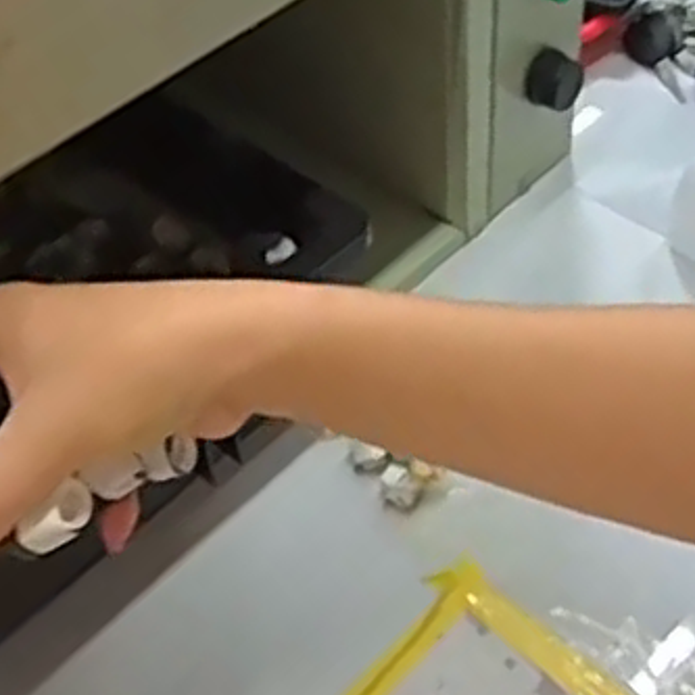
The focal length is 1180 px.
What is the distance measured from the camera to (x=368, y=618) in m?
0.501

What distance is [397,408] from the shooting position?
0.353 metres

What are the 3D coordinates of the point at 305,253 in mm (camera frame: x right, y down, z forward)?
(-18, -42, 517)

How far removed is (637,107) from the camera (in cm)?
72.8

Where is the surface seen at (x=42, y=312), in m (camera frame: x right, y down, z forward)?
(-0.089, -0.011, 0.355)

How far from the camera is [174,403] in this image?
34.5 cm

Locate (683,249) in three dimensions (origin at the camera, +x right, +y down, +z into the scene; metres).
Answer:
(0.180, -0.053, 0.619)

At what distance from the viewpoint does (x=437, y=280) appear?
2.340 feet

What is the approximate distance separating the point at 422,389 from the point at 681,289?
12.73 inches

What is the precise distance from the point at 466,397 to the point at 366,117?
1.082ft

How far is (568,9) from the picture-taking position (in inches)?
23.60

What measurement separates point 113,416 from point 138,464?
41 mm

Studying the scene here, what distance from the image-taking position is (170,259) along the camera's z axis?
0.580 m

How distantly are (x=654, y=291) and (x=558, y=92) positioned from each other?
0.401 feet

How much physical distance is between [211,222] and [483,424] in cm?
27.1

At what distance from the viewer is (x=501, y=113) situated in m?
0.613

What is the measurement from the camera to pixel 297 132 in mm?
699
